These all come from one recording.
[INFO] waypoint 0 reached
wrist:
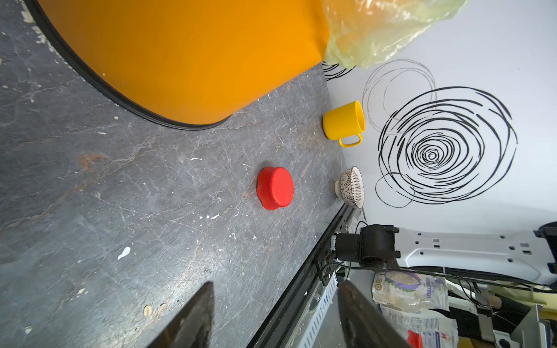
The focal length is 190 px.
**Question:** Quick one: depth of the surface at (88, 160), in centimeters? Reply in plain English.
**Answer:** Estimated at 16.9 cm.

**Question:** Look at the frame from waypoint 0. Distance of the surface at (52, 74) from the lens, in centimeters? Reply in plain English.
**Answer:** 15.9 cm, roughly.

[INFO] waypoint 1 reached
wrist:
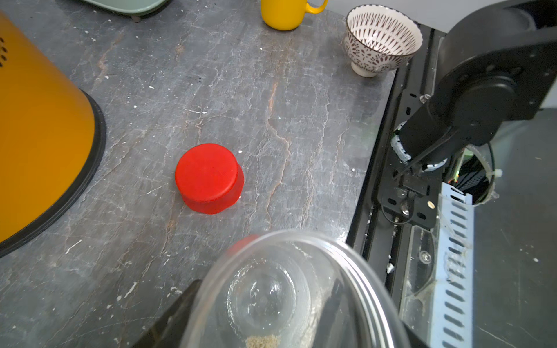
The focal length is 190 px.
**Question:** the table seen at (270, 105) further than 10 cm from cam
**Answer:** Yes

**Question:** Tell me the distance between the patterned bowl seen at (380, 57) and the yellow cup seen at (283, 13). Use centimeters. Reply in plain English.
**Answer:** It comes to 17.9 cm.

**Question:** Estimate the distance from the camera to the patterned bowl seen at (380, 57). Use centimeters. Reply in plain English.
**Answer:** I'd estimate 26.5 cm.

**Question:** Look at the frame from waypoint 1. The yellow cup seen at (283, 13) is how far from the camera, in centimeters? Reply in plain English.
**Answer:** Looks like 33.0 cm.

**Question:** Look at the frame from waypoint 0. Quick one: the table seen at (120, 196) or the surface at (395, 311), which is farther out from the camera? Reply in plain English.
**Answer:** The surface at (395, 311) sits farther back.

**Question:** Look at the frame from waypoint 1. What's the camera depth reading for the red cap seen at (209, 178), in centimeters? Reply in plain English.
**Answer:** 20.1 cm from the camera.

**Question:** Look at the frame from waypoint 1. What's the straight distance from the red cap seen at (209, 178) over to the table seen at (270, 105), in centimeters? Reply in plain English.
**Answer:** My estimate is 14.5 cm.

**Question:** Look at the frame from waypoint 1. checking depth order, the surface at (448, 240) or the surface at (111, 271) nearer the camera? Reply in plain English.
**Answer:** the surface at (111, 271)

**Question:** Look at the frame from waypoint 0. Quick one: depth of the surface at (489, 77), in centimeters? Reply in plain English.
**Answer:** About 48.0 cm from the camera.

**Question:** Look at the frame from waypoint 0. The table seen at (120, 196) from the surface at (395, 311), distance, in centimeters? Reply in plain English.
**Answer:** It's about 86.2 cm.

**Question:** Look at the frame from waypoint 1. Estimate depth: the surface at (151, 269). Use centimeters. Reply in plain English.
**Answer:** About 19.0 cm.

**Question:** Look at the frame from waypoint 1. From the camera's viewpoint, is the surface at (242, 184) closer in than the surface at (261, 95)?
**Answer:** Yes

